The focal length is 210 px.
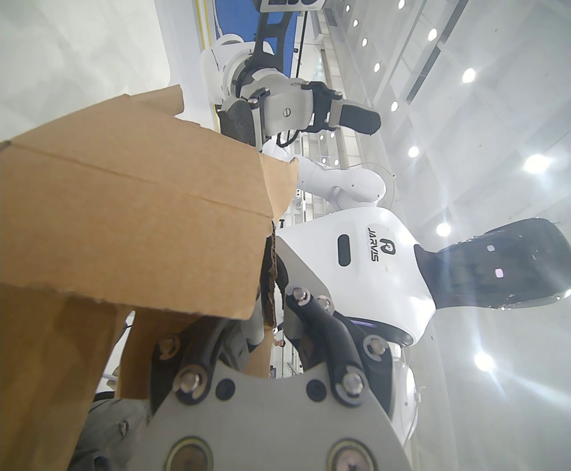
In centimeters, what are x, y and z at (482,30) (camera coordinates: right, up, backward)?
(302.5, 301.1, -260.5)

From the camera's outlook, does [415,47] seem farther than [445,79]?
Yes

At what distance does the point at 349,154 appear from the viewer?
528.5 cm

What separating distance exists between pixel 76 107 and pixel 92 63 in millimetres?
82

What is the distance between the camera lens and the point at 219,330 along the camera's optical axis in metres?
0.074

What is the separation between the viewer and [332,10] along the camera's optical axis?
5.599 metres

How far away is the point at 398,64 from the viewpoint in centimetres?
422.7

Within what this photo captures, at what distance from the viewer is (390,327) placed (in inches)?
14.73

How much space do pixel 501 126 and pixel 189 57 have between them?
389.9 cm

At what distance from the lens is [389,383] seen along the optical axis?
64mm

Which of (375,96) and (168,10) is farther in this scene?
(375,96)

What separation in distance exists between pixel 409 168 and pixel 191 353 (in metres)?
5.000

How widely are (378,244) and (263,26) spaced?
36.0 centimetres

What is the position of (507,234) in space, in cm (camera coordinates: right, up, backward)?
(45.3, 0.9, -38.0)

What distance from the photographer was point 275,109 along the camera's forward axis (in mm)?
205

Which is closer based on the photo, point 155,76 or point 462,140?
point 155,76

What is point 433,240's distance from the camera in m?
3.488

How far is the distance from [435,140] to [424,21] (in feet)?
7.554

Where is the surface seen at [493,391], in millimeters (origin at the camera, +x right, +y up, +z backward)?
(2761, -1903, -2362)

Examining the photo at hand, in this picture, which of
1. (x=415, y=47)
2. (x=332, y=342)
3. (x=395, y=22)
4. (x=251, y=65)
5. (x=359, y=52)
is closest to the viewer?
(x=332, y=342)

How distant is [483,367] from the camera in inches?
99.54

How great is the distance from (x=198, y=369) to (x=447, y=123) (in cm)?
474.7

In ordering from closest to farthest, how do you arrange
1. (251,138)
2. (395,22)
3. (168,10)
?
(251,138) < (168,10) < (395,22)
